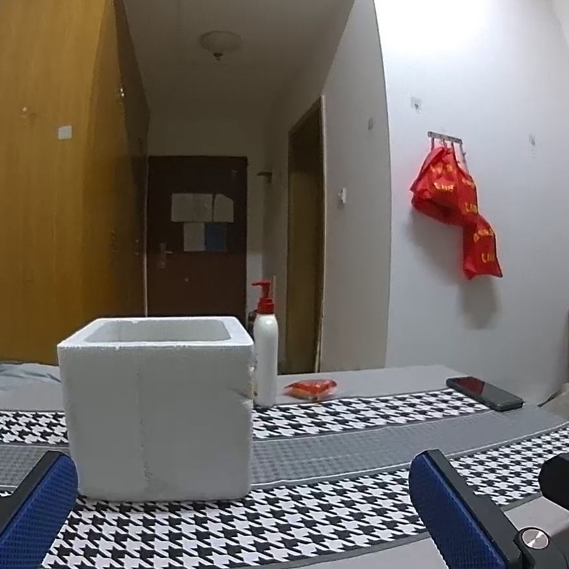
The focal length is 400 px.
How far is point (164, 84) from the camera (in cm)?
305.4
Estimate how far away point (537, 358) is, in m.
1.805
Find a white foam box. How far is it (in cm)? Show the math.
Pixel: (157, 392)
Edges: (65, 409), (251, 408)
Size in pixels = √((251 − 65)² + (409 − 408)²) = 186 px
Real size ≈ 17.2 cm
Depth = focal length × real size ÷ size in pixels = 400 × 17.2 ÷ 186 = 37.0 cm
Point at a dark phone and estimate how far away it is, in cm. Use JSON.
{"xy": [472, 387], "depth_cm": 67.2}
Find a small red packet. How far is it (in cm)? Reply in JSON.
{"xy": [309, 389], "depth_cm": 66.7}
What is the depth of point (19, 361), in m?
1.543
